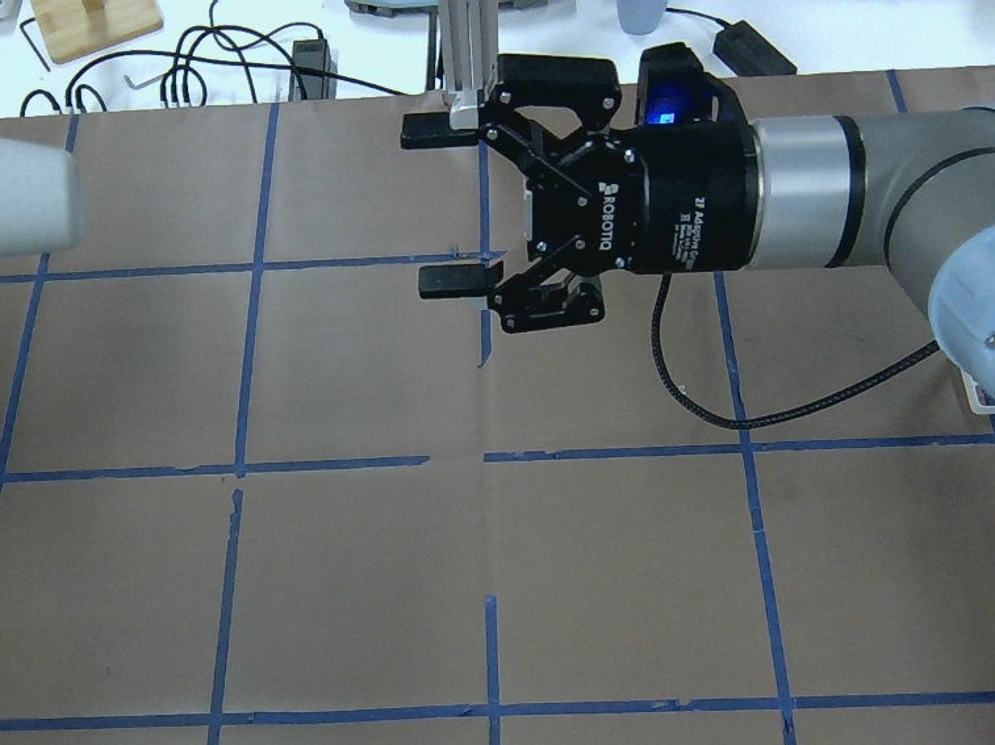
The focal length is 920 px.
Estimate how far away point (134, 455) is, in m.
0.91
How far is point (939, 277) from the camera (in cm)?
38.5
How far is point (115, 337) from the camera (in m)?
0.97
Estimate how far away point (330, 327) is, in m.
0.95
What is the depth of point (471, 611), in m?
0.82
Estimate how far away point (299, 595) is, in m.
0.84
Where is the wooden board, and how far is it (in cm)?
(70, 29), 126.4 cm
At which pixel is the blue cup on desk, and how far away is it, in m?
(638, 17), 1.184 m
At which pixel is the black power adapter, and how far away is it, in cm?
(748, 53), 115.6 cm
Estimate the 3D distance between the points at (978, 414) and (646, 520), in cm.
33.6
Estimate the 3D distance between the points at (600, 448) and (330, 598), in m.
0.29
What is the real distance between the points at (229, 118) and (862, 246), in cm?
85.0
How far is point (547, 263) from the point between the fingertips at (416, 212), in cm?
7.5
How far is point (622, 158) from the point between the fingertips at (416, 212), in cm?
11.1
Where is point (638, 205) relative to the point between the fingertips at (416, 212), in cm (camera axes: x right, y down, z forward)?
11.1, 0.8, -4.1
